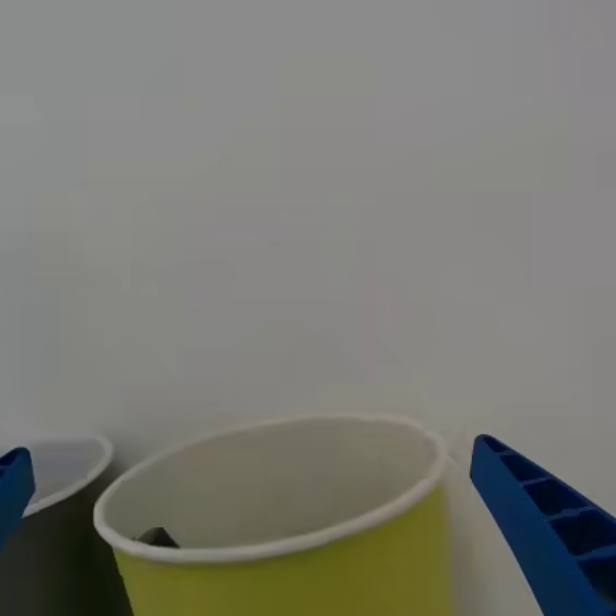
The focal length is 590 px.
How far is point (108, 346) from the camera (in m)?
0.484
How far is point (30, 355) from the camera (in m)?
0.516
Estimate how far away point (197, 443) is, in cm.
41.1
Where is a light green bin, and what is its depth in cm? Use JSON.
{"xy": [299, 586], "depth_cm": 25.8}
